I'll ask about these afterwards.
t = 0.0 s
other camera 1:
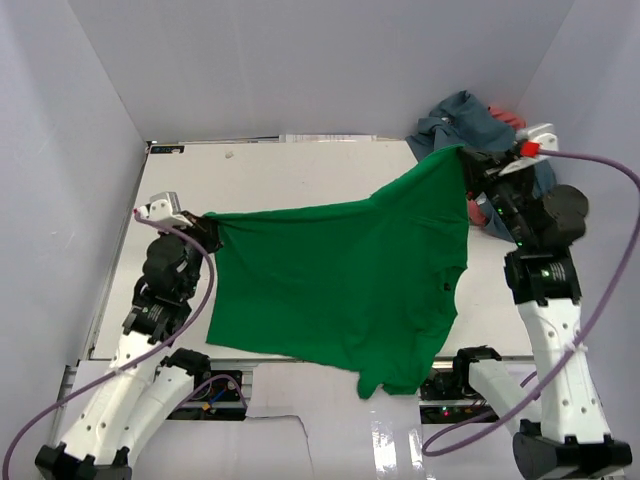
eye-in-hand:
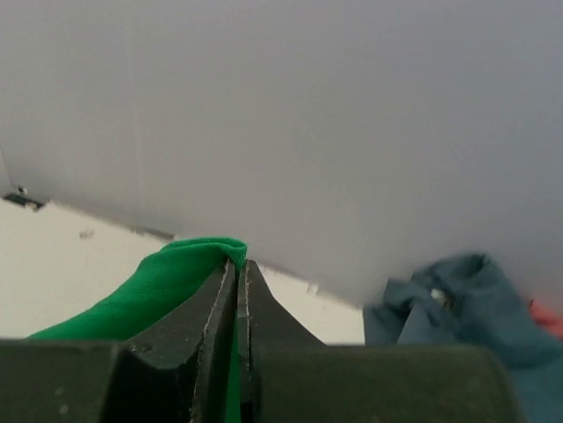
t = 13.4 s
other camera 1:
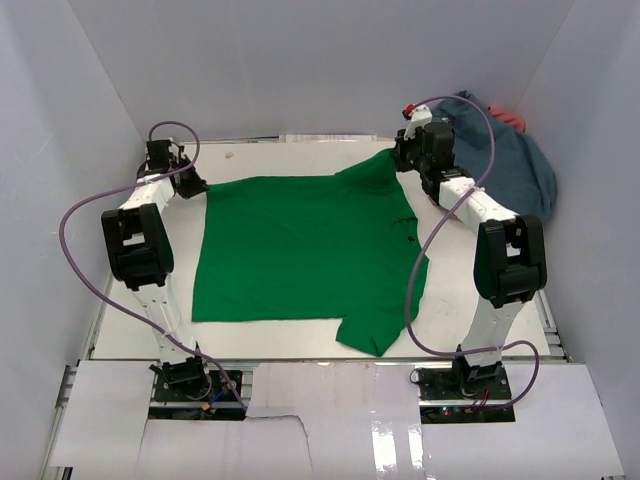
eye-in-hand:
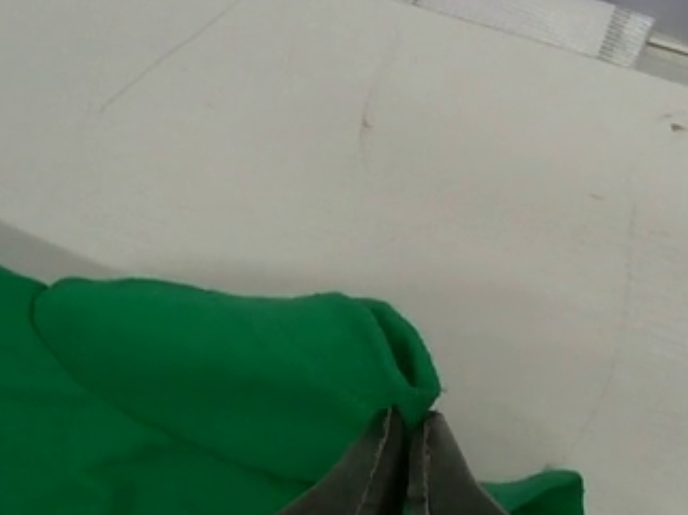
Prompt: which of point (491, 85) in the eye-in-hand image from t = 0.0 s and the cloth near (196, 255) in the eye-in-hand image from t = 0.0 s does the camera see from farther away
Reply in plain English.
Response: It would be point (491, 85) in the eye-in-hand image from t = 0.0 s.

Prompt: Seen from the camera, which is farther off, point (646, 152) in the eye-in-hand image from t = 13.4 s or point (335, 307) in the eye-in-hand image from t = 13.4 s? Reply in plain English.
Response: Farther: point (646, 152) in the eye-in-hand image from t = 13.4 s

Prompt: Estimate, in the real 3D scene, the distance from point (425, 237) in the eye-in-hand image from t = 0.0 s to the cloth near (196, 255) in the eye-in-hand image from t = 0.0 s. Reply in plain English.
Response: Somewhere around 614 mm.

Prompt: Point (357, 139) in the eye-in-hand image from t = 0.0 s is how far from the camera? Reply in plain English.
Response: I'd say 666 mm.

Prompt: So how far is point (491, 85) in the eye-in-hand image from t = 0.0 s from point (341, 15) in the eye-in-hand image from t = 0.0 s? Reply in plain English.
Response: I'd say 216 mm.

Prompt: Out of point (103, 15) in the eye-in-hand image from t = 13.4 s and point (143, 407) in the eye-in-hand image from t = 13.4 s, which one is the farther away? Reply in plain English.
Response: My answer is point (103, 15) in the eye-in-hand image from t = 13.4 s.

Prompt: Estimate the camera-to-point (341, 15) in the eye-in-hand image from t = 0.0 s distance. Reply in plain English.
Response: It's 586 mm away.

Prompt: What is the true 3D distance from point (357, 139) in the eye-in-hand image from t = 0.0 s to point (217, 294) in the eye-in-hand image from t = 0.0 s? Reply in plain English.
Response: About 588 mm, straight-line.

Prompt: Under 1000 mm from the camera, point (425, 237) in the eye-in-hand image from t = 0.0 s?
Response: yep

